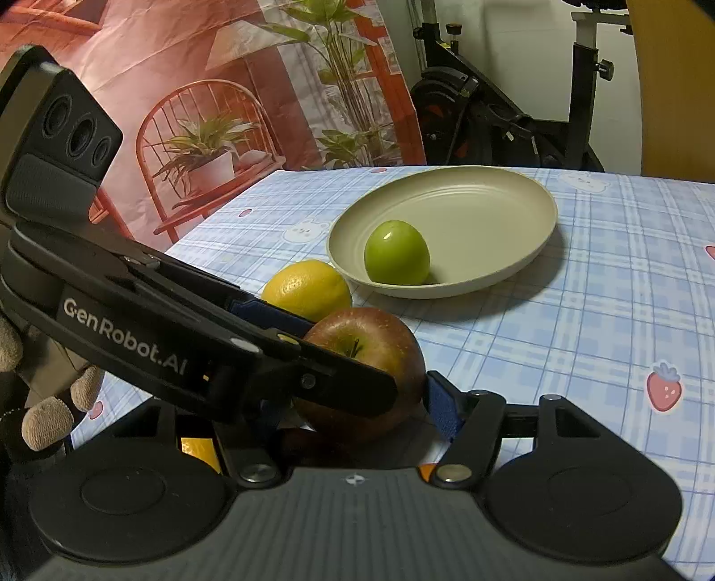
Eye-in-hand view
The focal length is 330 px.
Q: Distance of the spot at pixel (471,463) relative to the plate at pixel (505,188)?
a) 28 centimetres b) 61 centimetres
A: a
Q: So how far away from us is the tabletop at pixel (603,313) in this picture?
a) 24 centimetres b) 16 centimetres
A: b
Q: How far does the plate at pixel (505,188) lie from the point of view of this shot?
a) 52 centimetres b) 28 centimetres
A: b
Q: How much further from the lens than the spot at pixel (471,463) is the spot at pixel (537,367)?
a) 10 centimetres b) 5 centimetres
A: a
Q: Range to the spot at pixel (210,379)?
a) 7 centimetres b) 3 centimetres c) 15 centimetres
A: a
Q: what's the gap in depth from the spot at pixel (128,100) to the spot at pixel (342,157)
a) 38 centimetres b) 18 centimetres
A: a
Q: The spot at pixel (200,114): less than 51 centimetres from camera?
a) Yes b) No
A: b
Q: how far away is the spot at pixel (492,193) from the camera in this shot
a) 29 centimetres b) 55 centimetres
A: a
